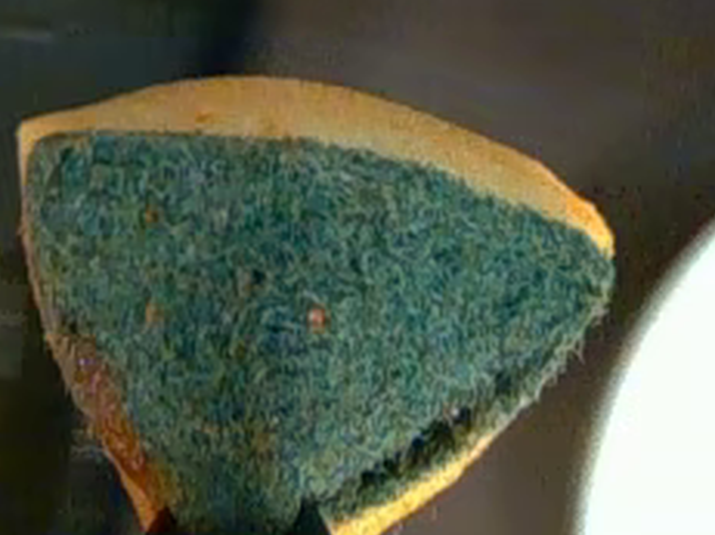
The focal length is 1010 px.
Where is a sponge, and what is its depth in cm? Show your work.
Position in the image: (323, 270)
Edges: (25, 215), (509, 422)
Size in the image = √((509 - 25)² + (422 - 215)²) = 526 px
Real size ≈ 4.5 cm
Distance = focal length · real size / size in the image = 1010 · 4.5 / 526 = 8.6 cm
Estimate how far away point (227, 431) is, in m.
0.081
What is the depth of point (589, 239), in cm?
9.0
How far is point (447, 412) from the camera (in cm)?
8.4
